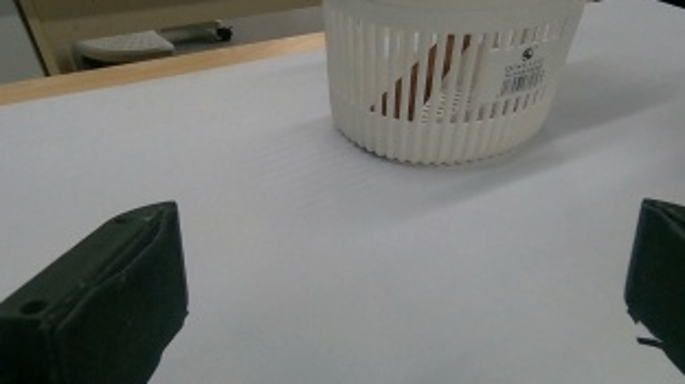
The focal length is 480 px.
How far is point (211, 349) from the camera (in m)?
0.186
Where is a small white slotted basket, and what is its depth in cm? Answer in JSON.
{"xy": [444, 60], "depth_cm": 24.4}
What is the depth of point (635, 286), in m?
0.089
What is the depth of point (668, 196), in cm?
26.5
